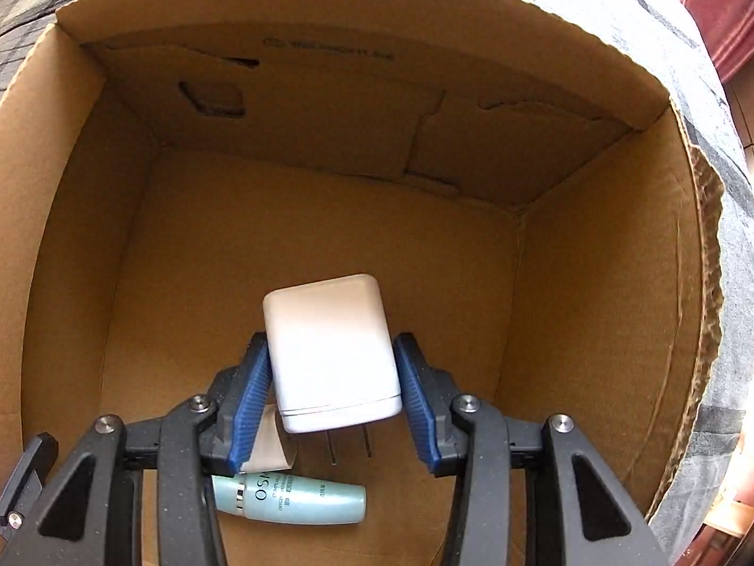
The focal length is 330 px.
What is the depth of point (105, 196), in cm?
13.0
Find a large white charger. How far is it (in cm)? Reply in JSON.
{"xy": [327, 330], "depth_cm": 10.5}
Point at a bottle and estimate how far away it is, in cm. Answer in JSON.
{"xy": [271, 496], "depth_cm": 11.3}
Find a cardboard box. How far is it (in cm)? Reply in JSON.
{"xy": [211, 137], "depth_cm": 15.1}
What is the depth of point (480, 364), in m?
0.145
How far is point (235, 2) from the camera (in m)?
0.070
